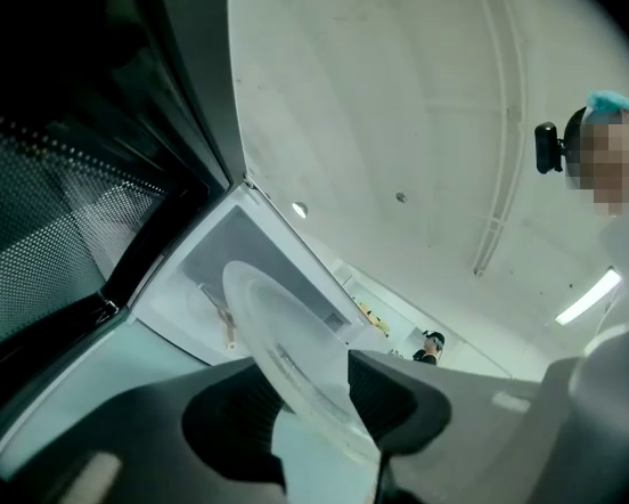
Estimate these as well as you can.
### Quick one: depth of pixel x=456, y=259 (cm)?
About 291.0 cm

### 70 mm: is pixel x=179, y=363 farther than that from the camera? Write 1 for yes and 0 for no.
1

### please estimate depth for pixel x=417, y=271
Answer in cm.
About 311.0 cm

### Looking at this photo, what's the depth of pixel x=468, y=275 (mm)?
About 2647 mm

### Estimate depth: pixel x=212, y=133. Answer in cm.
About 7.2 cm

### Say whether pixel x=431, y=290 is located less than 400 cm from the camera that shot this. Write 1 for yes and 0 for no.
1

